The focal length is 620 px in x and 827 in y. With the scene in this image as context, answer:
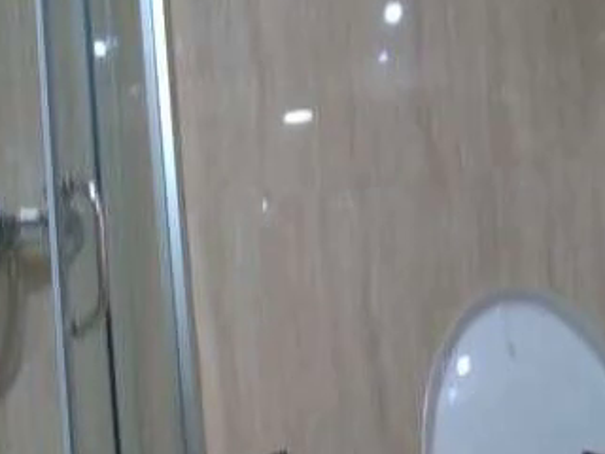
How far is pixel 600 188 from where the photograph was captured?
4.187 ft

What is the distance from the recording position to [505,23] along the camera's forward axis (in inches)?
52.05

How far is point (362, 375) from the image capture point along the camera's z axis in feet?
4.094

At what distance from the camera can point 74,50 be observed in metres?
0.931

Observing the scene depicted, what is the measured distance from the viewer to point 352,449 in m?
1.230

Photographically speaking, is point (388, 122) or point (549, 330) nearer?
point (549, 330)

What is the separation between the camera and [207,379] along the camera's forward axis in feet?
4.135

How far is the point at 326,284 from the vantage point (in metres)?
1.273

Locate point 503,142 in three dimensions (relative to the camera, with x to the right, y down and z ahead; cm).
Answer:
(43.7, -13.9, 129.5)

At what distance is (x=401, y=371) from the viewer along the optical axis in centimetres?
124.6

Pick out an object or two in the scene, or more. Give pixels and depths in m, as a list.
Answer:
- glossy beige wall tiles (418,184): 1.290 m

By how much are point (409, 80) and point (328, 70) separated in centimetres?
17.3

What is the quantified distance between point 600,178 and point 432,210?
0.384 m

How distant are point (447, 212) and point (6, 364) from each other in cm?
88.8

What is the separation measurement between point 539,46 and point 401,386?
2.094 ft

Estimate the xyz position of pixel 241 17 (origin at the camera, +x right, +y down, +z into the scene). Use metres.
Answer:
(-0.121, -0.325, 1.337)

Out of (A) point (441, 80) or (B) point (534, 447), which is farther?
(A) point (441, 80)

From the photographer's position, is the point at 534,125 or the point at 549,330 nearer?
the point at 549,330
